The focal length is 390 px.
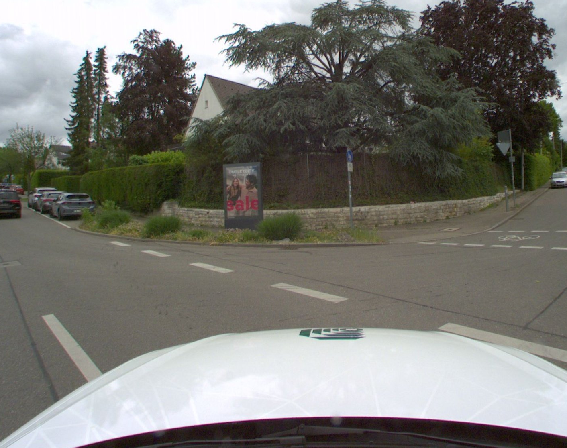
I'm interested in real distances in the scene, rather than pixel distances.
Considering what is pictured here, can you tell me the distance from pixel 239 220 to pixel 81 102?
42.2 meters

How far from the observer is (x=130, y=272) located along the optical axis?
809 cm

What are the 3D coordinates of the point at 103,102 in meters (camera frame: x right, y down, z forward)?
(-21.44, -14.69, 48.42)

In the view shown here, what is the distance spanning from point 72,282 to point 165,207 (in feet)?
41.6

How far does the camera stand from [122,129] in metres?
46.8

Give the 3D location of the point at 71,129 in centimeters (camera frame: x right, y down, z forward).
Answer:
(-2499, -1134, 4861)

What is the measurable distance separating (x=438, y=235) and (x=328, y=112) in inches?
247

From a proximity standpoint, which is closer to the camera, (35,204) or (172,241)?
(172,241)

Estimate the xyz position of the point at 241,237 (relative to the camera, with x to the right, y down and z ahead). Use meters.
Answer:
(-1.22, 0.37, 12.24)

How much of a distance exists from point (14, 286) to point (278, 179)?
11.5 m

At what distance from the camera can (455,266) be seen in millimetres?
7042

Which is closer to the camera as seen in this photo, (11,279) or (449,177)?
(11,279)

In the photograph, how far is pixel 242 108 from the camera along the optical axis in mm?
16765

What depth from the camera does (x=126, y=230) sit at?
49.6 feet

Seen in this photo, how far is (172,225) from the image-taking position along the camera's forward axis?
13.9 m

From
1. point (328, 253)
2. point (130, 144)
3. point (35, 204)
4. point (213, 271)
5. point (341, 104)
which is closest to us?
point (213, 271)

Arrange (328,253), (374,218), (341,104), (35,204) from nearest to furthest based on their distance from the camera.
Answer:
1. (328,253)
2. (341,104)
3. (374,218)
4. (35,204)

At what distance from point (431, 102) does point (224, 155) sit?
10.1 m

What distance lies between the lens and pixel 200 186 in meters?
19.5

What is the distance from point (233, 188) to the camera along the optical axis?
13.9m

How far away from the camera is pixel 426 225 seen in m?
15.0

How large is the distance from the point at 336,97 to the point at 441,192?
25.2ft

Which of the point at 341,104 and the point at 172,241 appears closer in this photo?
the point at 172,241
